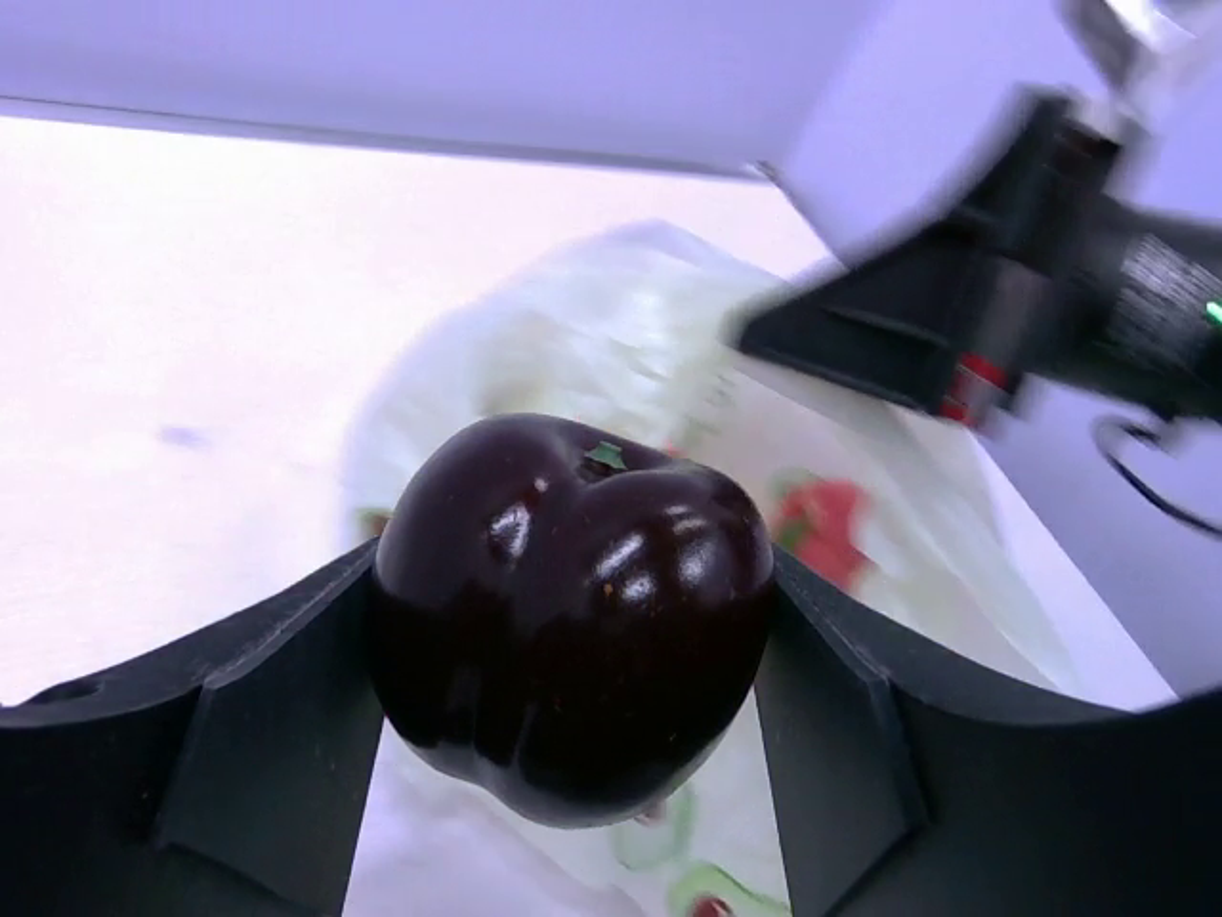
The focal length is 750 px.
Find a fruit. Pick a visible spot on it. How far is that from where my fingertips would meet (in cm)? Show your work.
Where the fingertips would meet: at (575, 555), depth: about 14.9 cm
Fruit: at (575, 593), depth: about 9.8 cm
Ahead = object depth - fingertip depth = 9.8 - 14.9 = -5.1 cm
Right of the fingertips: about 0.2 cm
Down from the fingertips: about -0.1 cm
Distance = sqrt(ahead^2 + right^2 + down^2) = sqrt((-5.1)^2 + 0.2^2 + (-0.1)^2) = 5.1 cm
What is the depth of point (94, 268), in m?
0.428
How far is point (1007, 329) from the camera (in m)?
0.213
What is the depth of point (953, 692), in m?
0.073
